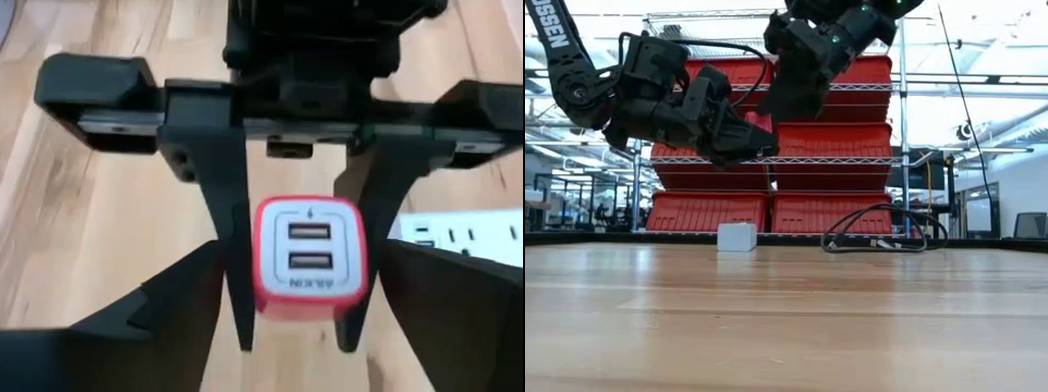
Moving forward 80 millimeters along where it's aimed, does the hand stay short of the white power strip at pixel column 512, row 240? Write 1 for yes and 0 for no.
1

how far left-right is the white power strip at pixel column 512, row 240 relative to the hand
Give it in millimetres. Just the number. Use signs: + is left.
-151

